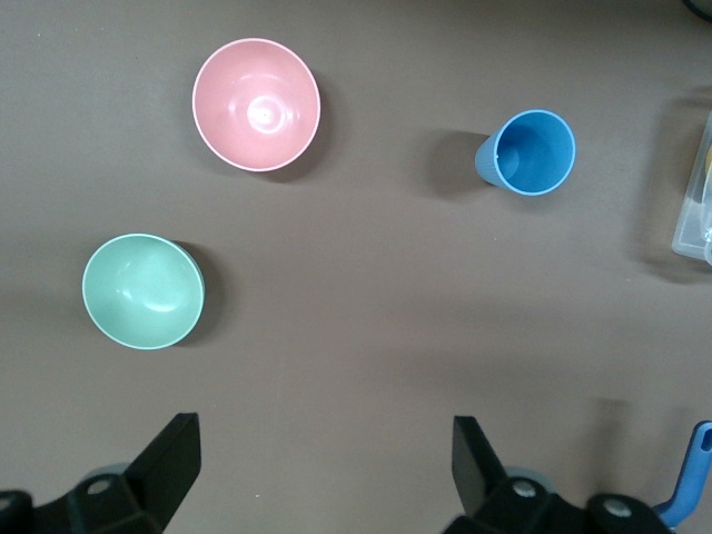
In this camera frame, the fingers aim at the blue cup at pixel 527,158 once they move up.
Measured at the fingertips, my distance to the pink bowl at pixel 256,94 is 0.43 metres.
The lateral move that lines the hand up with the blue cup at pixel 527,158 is 0.21 metres to the right.
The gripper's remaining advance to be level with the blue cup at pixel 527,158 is 0.36 metres.
